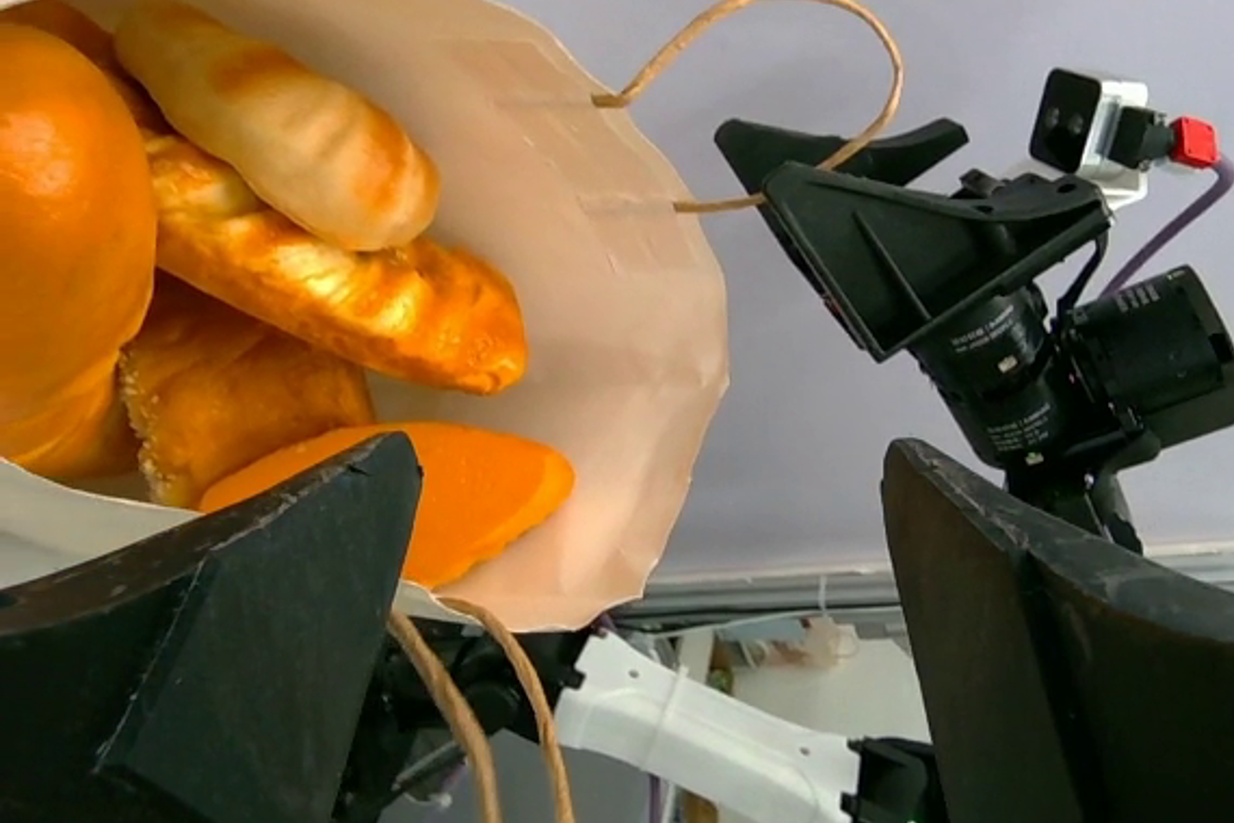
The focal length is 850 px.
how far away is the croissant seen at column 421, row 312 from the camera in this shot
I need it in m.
0.309 m.
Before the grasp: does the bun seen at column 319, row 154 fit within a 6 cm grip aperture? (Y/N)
Y.
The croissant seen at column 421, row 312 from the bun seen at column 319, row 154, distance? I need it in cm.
6.9 cm.
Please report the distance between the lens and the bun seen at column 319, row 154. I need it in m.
0.261 m.
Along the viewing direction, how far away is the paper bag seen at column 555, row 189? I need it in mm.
335 mm.
